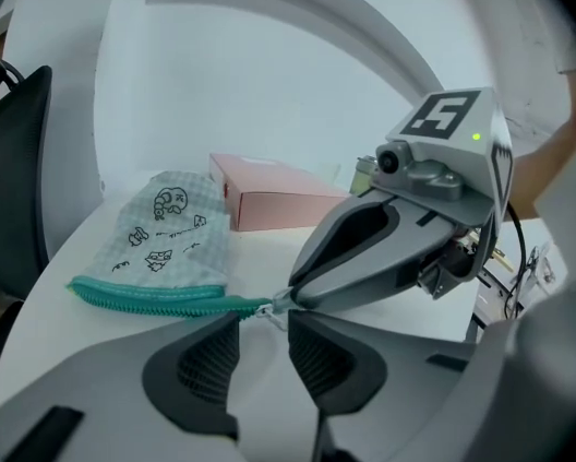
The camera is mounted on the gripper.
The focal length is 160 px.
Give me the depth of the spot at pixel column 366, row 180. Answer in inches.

20.5

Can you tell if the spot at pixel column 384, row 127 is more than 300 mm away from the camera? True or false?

True

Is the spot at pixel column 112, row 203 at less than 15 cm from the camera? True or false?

False

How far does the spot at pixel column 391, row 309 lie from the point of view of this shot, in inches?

6.8

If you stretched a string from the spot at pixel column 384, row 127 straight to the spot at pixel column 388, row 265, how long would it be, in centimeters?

96.7

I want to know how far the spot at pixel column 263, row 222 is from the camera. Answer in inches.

9.1

